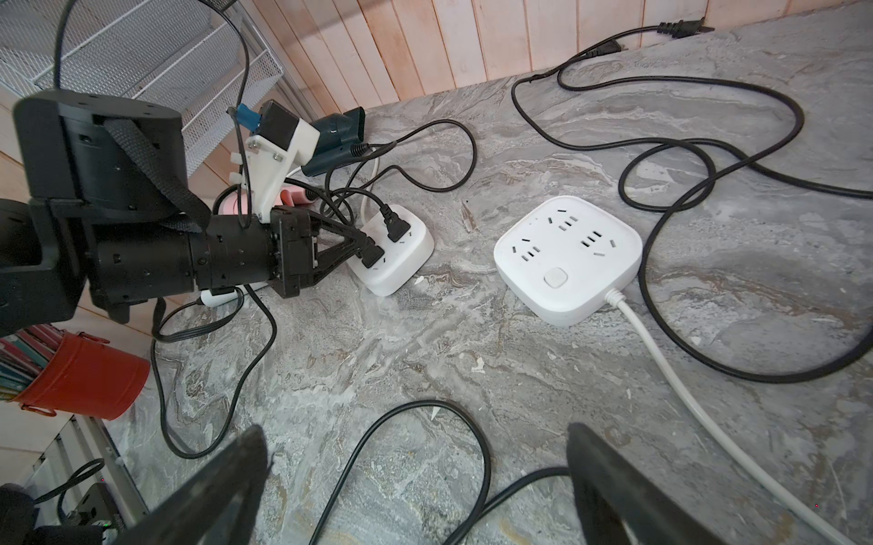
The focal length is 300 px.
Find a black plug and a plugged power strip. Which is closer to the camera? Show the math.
Black plug: pixel (683, 29), depth ≈ 38.6 cm
Plugged power strip: pixel (568, 254), depth ≈ 26.1 cm
Depths: 26.1 < 38.6
Closer: plugged power strip
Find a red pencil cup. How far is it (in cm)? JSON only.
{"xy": [92, 379], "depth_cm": 43.7}
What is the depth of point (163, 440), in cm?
39.9
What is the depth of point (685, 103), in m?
0.327
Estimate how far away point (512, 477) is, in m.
0.220
